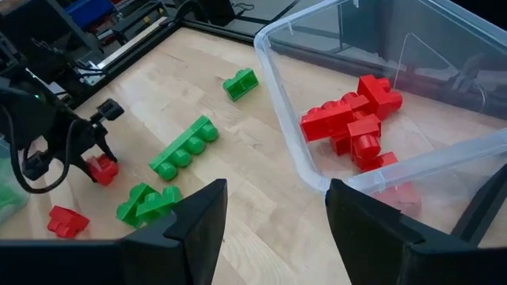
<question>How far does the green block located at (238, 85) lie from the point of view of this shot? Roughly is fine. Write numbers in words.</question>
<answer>nineteen inches</answer>
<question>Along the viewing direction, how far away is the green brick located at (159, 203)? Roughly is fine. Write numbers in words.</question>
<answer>fourteen inches</answer>
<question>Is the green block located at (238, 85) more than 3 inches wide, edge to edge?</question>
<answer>no</answer>
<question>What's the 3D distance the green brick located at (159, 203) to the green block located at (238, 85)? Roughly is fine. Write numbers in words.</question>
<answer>ten inches</answer>
